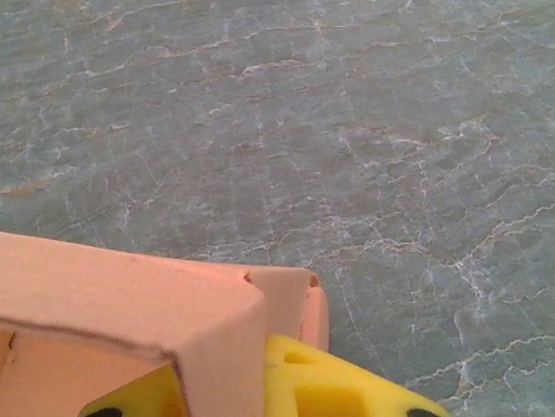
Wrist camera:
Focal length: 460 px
- depth at the surface at (363,34): 30.9 centimeters.
- the surface at (113,78) depth value: 31.9 centimeters.
- the surface at (451,373) depth: 18.4 centimeters.
- estimated depth of the surface at (104,174): 26.8 centimeters.
- the surface at (534,103) distance from viewpoint: 25.4 centimeters.
